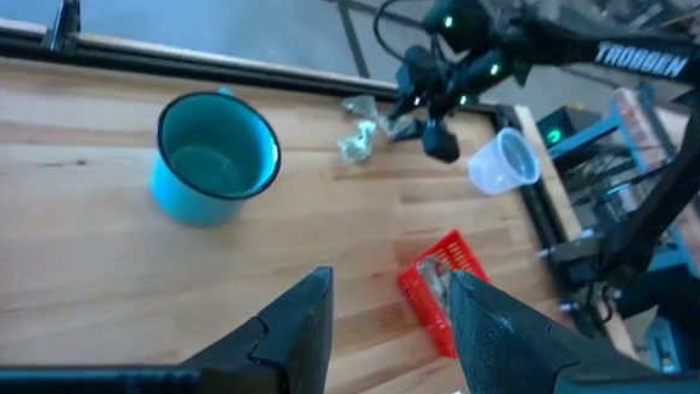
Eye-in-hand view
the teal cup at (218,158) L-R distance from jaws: 172 mm to the left
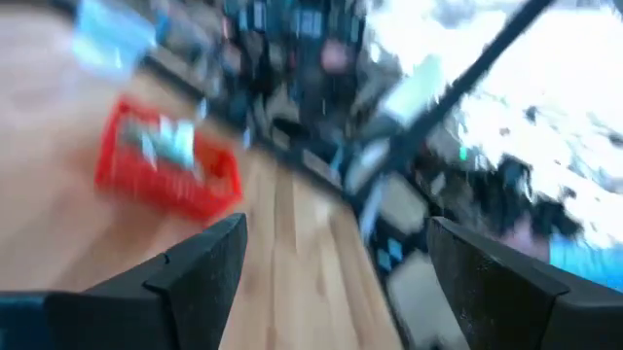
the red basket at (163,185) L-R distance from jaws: 180 mm to the left
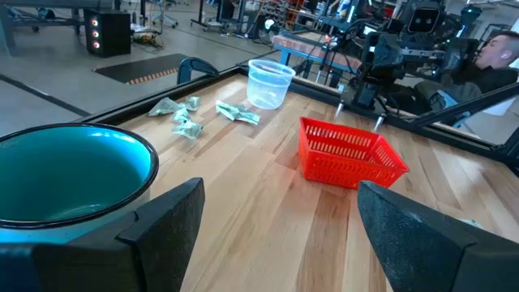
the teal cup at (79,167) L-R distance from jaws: 170 mm to the left
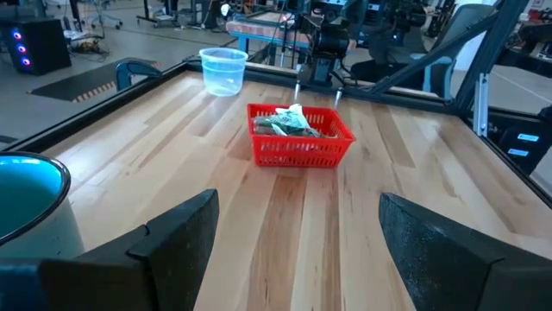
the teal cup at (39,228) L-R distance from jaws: 158 mm to the left
